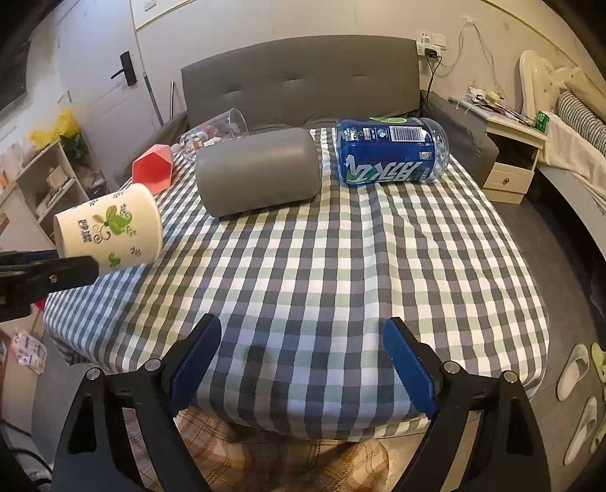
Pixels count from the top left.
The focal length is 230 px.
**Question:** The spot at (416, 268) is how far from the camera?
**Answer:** 0.149 m

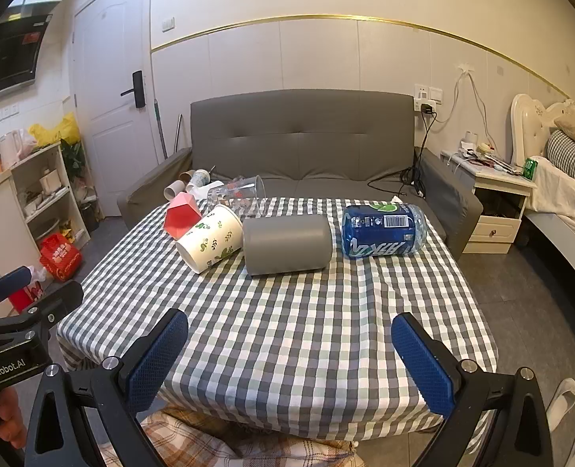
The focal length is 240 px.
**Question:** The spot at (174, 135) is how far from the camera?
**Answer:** 1.141 m

